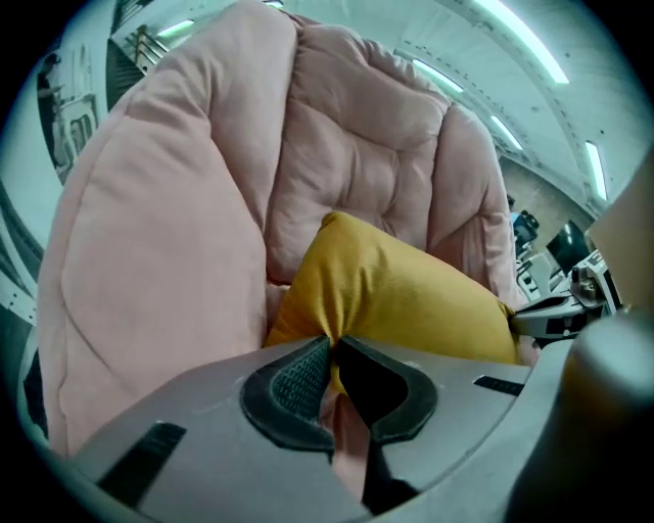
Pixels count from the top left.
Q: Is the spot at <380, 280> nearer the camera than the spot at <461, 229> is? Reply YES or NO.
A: YES
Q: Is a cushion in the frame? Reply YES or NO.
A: YES
